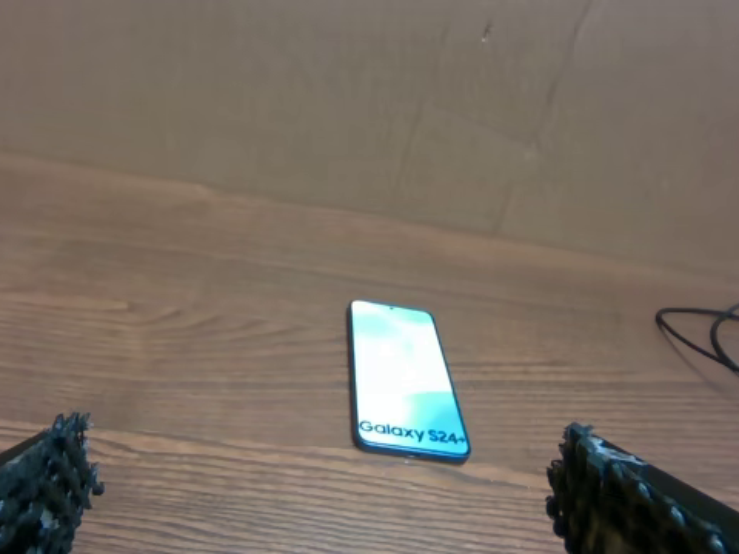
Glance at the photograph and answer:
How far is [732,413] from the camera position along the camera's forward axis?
453 mm

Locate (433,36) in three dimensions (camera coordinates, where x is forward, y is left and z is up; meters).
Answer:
(0.543, -0.068, 0.259)

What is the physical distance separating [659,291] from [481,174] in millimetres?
263

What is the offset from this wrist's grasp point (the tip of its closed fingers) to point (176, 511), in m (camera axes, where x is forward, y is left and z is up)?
(0.149, 0.089, -0.085)

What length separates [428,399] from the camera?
347 mm

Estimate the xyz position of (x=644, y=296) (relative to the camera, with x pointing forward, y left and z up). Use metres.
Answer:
(0.617, -0.324, -0.023)

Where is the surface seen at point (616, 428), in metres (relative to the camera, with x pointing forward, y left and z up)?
(0.392, -0.186, -0.115)

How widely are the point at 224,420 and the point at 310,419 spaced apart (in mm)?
54

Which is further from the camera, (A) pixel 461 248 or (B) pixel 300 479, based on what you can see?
(A) pixel 461 248

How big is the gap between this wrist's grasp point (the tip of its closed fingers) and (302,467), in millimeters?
208

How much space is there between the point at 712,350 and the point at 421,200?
351 millimetres

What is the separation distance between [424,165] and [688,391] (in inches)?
14.00

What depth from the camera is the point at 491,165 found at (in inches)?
24.73

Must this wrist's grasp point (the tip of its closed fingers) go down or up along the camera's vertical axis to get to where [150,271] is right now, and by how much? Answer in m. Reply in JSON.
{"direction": "up", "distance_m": 0.038}

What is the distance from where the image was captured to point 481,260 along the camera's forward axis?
58.9 centimetres

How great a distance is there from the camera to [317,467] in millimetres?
289

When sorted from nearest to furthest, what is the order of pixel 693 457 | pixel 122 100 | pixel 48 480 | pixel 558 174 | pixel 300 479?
pixel 48 480, pixel 300 479, pixel 693 457, pixel 122 100, pixel 558 174

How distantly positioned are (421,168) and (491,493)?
1.333 ft

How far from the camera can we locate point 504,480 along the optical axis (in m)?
0.319

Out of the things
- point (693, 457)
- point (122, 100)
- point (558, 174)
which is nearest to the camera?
point (693, 457)

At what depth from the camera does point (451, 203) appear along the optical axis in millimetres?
648

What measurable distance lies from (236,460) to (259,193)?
15.17 inches

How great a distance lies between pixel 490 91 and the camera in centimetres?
58.2

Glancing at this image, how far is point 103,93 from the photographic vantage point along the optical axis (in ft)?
1.706

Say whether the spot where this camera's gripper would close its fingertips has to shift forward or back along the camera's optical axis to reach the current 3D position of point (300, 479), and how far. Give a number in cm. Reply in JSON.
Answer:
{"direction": "forward", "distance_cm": 18.4}

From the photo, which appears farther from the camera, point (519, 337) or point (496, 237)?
point (496, 237)

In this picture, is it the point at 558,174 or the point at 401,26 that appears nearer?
the point at 401,26
